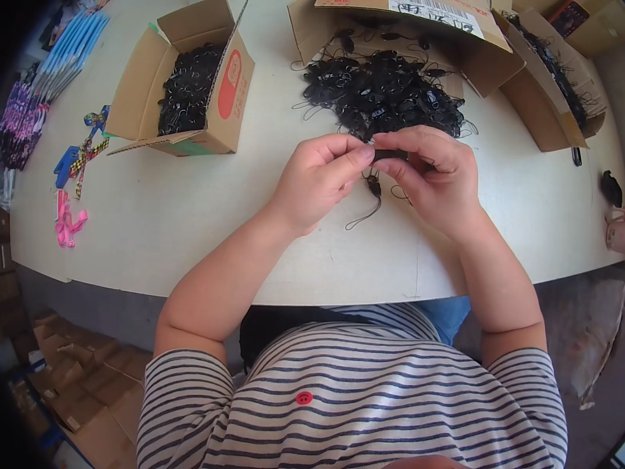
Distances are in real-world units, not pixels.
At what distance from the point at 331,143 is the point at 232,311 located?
0.202 m

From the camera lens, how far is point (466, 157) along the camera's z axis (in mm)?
151

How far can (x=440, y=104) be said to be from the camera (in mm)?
244

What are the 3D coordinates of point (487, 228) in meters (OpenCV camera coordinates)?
(0.168, -0.006, 0.189)

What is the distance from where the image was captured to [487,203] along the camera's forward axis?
0.257m

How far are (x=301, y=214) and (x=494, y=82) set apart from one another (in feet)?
1.153

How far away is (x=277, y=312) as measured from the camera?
40.0 centimetres

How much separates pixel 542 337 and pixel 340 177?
1.070ft

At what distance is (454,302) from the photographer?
42.0cm

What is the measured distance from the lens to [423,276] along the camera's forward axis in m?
0.275

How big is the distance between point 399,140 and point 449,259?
0.177 m

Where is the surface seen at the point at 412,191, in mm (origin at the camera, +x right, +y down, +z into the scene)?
(84, -37, 189)

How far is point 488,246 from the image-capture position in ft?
0.620

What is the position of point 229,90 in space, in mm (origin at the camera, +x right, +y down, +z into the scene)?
(-100, -162, 228)

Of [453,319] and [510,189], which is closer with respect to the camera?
[510,189]

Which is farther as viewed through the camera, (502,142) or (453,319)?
(453,319)

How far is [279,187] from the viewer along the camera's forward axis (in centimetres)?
20.9

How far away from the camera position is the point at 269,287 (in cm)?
30.0

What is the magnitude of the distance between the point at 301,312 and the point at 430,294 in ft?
0.691

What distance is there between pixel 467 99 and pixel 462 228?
21.3 centimetres
